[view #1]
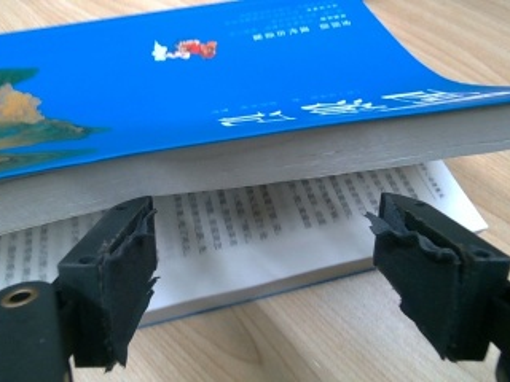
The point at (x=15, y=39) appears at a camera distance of 21.8 cm.
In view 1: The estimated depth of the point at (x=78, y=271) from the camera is 6.3 cm.
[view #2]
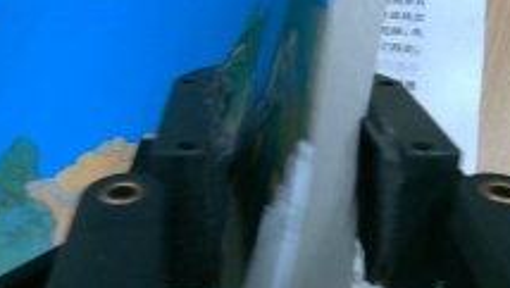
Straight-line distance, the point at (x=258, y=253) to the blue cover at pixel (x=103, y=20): 14.6 cm.
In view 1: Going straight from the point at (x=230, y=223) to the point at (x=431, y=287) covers 9.2 cm.
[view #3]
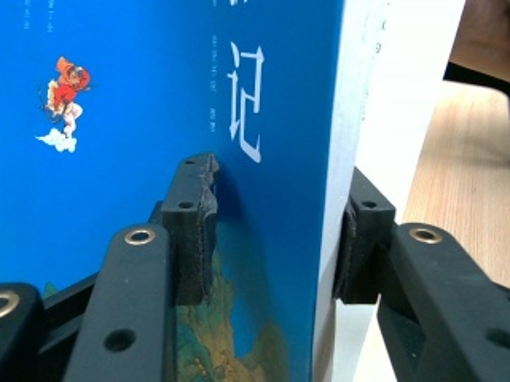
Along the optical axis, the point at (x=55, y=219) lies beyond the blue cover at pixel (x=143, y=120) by 2.1 cm.
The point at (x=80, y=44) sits 13.8 cm from the camera.
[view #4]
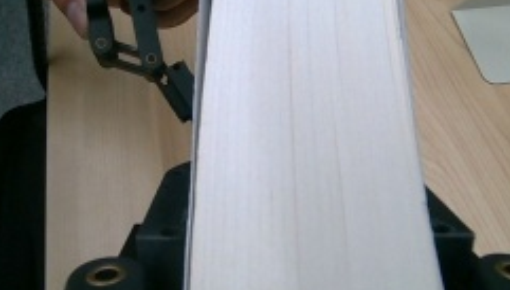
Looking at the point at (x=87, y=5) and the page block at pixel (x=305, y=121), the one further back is the point at (x=87, y=5).
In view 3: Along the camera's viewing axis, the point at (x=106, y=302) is 5.6 cm out.
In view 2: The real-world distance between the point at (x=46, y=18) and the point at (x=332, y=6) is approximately 15.0 cm.
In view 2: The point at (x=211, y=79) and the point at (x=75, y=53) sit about 10.9 cm from each other.
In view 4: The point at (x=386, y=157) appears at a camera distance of 7.7 cm.
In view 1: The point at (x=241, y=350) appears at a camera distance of 14.2 cm.
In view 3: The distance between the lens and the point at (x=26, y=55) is 14.8 cm.
